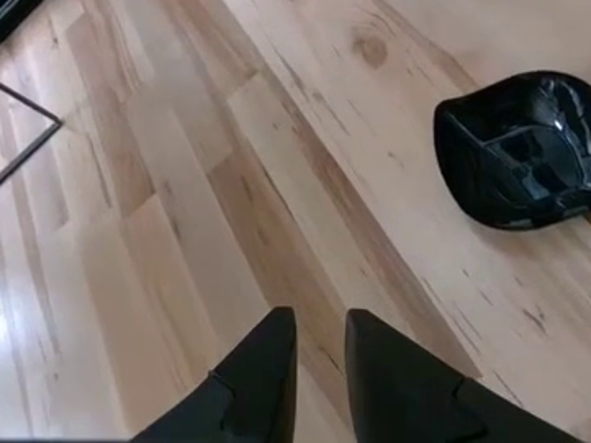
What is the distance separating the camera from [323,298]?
1.086 feet

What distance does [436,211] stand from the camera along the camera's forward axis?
318mm

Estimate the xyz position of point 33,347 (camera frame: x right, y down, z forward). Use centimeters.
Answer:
(-22.3, 10.7, 43.8)

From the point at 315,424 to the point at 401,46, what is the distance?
0.840 ft

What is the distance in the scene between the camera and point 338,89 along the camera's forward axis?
0.386m

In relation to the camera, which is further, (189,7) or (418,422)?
(189,7)

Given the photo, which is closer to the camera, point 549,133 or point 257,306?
point 549,133

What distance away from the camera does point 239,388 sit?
6.9cm

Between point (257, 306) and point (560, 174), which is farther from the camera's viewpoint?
point (257, 306)

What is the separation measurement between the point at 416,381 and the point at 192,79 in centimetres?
43.2

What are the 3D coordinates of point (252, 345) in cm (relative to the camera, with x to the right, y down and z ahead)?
(-0.7, 2.0, 8.5)

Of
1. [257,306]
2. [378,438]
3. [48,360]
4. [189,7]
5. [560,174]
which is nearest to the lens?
[378,438]

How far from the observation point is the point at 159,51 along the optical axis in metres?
0.503

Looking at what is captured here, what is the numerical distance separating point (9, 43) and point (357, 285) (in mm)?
579

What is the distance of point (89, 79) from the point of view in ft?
1.777

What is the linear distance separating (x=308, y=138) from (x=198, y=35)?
0.178 m

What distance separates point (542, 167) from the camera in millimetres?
278

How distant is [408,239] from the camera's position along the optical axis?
319 millimetres

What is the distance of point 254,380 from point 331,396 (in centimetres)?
24.8

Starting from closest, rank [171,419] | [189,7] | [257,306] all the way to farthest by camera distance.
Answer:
[171,419]
[257,306]
[189,7]

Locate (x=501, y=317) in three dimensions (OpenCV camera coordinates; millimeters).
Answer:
(108, 51, 279)

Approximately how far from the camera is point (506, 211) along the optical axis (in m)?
0.275
